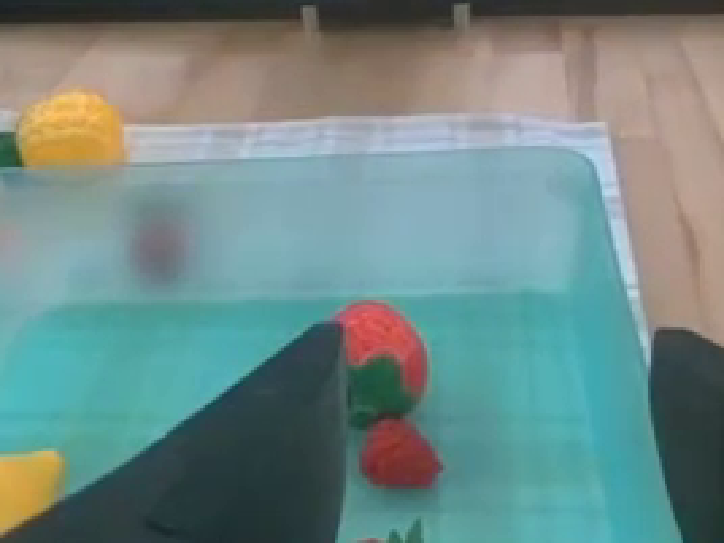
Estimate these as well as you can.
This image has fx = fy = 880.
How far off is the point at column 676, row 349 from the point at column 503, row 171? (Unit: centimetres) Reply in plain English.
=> The 3D distance between the point at column 503, row 171 and the point at column 676, row 349 comes to 25.7 cm.
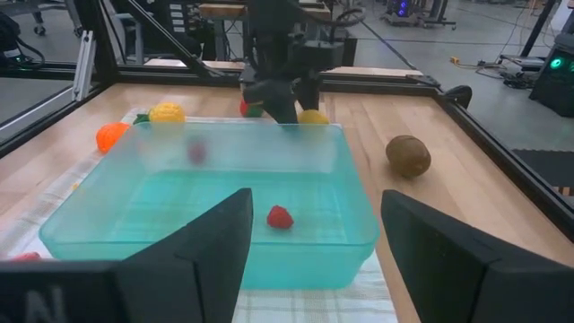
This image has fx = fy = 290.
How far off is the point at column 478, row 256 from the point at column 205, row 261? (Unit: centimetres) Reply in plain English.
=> The 3D distance between the point at column 205, row 261 and the point at column 478, row 256 comes to 5.9 cm.
